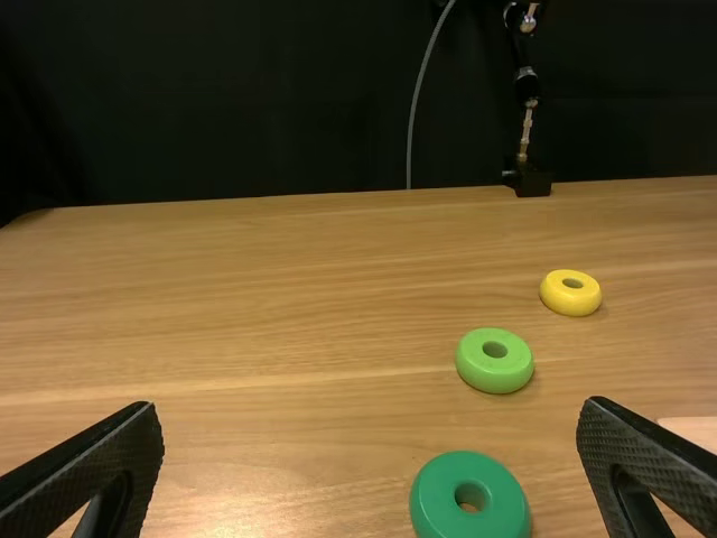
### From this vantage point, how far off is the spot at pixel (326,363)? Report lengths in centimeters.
32.0 centimeters.

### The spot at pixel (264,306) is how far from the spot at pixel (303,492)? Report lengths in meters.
0.181 meters.

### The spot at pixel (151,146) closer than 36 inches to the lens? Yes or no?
Yes.

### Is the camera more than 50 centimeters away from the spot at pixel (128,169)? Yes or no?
Yes.

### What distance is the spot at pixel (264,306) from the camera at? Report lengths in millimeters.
383 millimeters.

